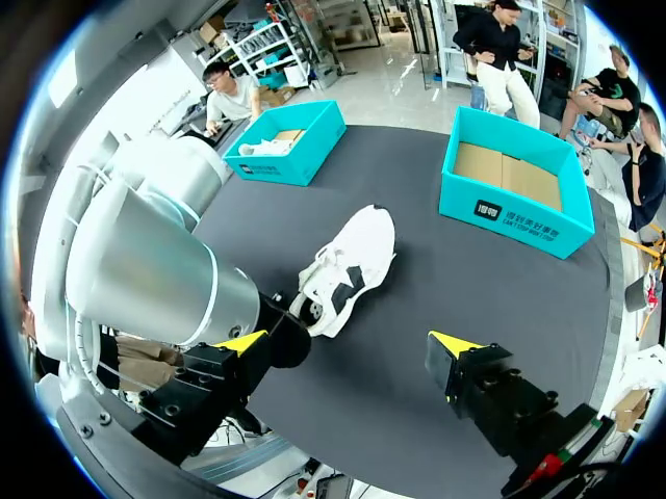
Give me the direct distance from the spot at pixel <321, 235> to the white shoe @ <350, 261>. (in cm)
around 18.6 centimeters
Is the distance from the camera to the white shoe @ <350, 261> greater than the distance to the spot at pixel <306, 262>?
no
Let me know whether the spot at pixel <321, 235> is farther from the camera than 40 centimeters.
yes
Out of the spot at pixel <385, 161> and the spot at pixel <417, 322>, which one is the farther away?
the spot at pixel <385, 161>
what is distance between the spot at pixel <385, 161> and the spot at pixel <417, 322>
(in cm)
around 45.8 centimeters
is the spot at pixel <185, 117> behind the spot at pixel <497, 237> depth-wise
yes
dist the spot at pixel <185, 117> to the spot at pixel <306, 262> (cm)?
around 456.8 centimeters
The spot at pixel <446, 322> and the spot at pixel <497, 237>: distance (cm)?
around 23.3 centimeters
